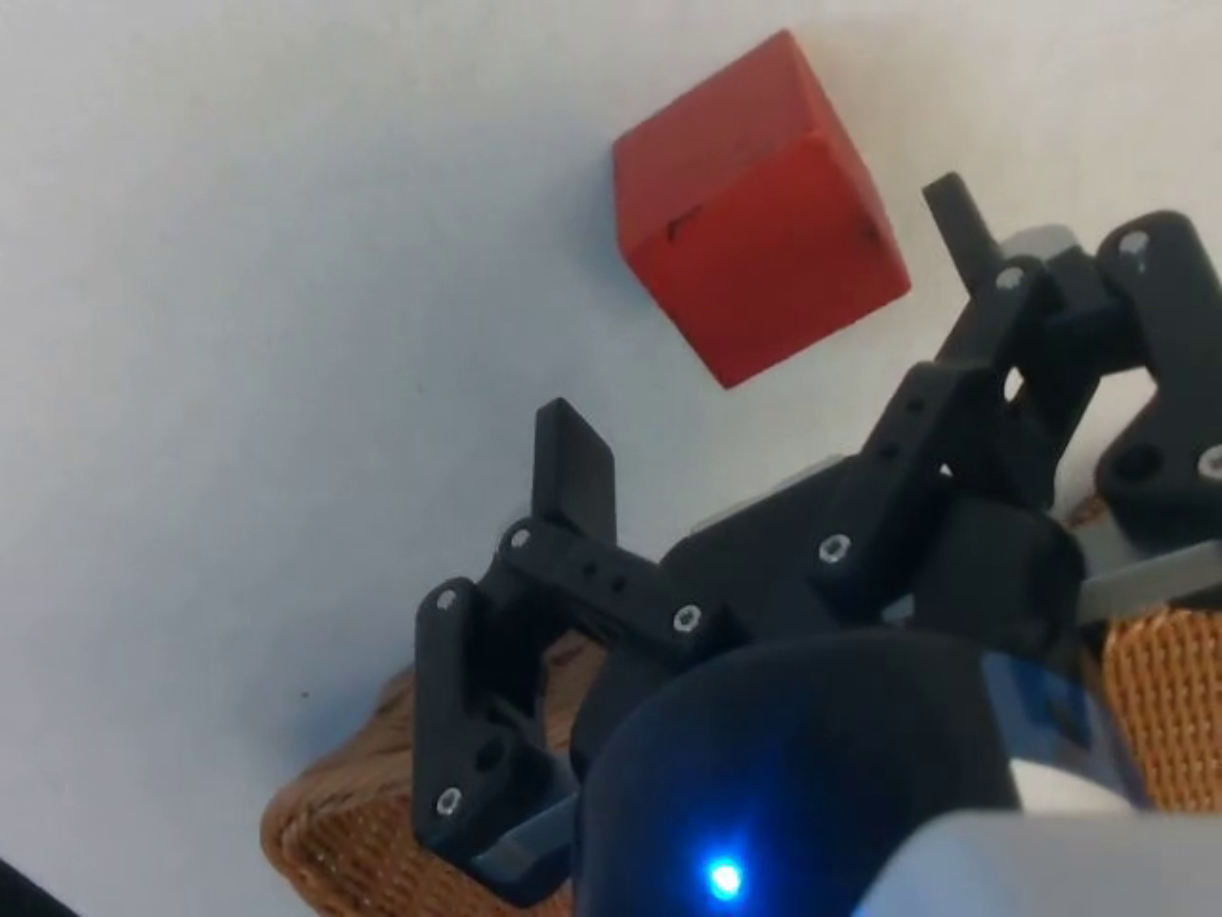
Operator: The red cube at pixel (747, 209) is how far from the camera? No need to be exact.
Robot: 24 centimetres
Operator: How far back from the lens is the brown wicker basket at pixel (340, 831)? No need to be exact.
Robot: 41 centimetres
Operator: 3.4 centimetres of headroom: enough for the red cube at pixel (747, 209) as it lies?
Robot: no
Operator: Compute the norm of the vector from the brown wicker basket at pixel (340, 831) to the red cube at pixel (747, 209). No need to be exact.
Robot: 27 centimetres
